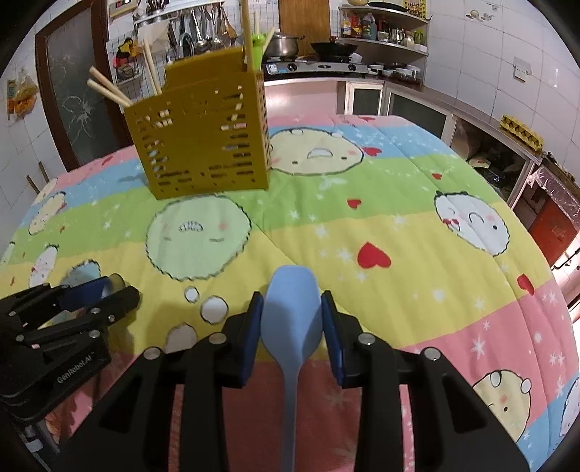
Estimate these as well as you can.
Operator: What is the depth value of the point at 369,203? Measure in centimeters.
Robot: Its depth is about 20.7 centimeters.
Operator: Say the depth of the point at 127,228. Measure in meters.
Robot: It's 0.211 meters away.
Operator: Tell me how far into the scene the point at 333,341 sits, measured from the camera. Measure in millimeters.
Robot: Roughly 77 millimeters.
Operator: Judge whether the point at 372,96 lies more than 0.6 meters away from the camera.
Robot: Yes.
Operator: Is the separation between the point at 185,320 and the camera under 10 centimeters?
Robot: No.
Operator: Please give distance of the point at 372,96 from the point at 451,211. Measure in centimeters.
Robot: roughly 141.3 centimeters
